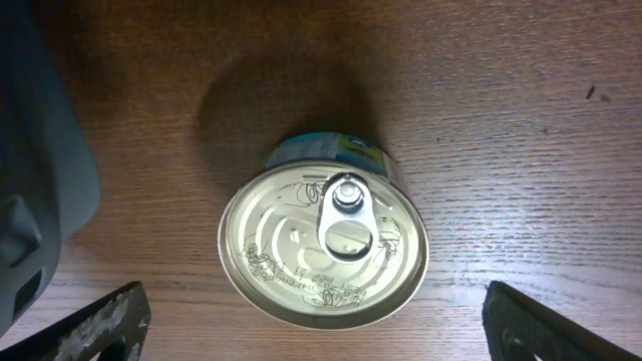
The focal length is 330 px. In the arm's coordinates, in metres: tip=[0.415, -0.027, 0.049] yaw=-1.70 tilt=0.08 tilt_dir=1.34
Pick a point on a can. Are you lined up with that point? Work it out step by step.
Can: pixel (323, 246)
Where the gripper would land: (324, 245)
Gap right in the image ~ 0.000 m
Gap up in the image ~ 0.000 m
Image right, in the arm's axes = (cos(yaw), sin(yaw)) = (cos(-1.70), sin(-1.70)) = (-0.129, -0.992)
Image up, in the arm's axes = (-sin(yaw), cos(yaw)) = (0.992, -0.129)
Move = gap right * image right + gap up * image up = 0.000 * (-0.129, -0.992) + 0.000 * (0.992, -0.129) = (0.000, 0.000) m
Goal = tip + move = (0.415, -0.027) + (0.000, 0.000) = (0.415, -0.027) m
Distance to move = sqrt(0.000**2 + 0.000**2) = 0.000 m
Lined up (within 0.02 m)? 0.000 < 0.02, so yes
